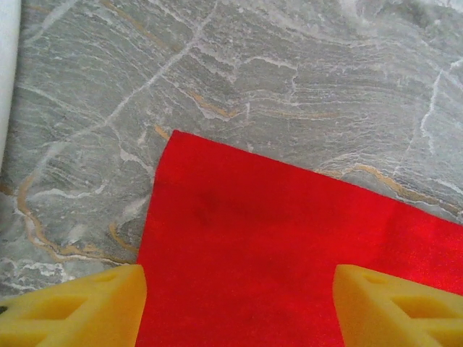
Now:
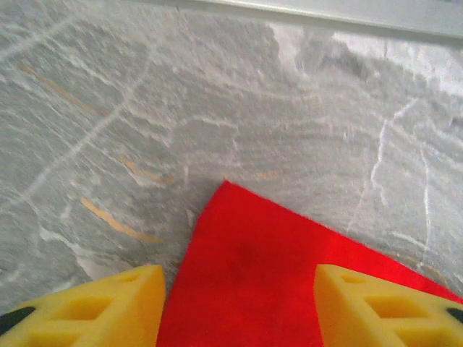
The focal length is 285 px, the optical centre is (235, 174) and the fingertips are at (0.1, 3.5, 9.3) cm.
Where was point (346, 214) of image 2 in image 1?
[394, 158]
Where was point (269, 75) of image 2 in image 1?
[329, 19]
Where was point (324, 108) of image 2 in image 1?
[380, 55]
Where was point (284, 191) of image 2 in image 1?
[337, 132]
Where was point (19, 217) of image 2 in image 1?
[104, 139]
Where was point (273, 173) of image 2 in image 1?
[328, 115]
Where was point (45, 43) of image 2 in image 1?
out of view
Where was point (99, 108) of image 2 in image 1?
[172, 44]
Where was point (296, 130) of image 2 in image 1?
[352, 75]
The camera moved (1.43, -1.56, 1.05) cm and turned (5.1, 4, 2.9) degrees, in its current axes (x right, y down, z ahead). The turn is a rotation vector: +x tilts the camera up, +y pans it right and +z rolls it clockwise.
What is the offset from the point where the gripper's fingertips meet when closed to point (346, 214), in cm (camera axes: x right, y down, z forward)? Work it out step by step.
In image 1: (394, 158)
Lens distortion: small
Corrected for the turn = (394, 158) rotated by (-5.1, -4, -2.9) degrees = (368, 176)
Parallax in y = 176 - 214 = -38 px
Pixels from centre = 176 - 174 = 2 px
Depth = (focal length × move down - pixels from centre × move ahead) / parallax = (285 × (-1.56) - 2 × 1.05) / (-38) = (-444.6 - 2.1) / (-38) = -446.7 / (-38) = 11.8 cm
Right of the camera = (x - centre x) × depth / focal length = (346 - 235) × 11.8 / 285 = 4.6 cm
Down from the camera = (y - centre y) × depth / focal length = (214 - 174) × 11.8 / 285 = 1.7 cm
Offset = (right, down, depth) - fingertips = (4.6, 1.7, 11.8) - (0.1, 3.5, 9.3) = (4.5, -1.8, 2.5) cm
Between the fingers? no
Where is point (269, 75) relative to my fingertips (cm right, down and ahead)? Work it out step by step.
In image 1: (329, 19)
Lens distortion: small
Corrected for the turn = (329, 19) rotated by (-5.1, -4, -2.9) degrees = (297, 49)
Parallax in x = 297 - 269 = 28 px
Pixels from centre = 297 - 235 = 62 px
Depth = (focal length × move right - pixels from centre × move ahead) / parallax = (285 × 1.43 - 62 × 1.05) / 28 = (407.55 - 65.1) / 28 = 342.45 / 28 = 12.2 cm
Right of the camera = (x - centre x) × depth / focal length = (269 - 235) × 12.2 / 285 = 1.5 cm
Down from the camera = (y - centre y) × depth / focal length = (75 - 174) × 12.2 / 285 = -4.2 cm
Offset = (right, down, depth) - fingertips = (1.5, -4.2, 12.2) - (0.1, 3.5, 9.3) = (1.4, -7.7, 2.9) cm
Between the fingers? no
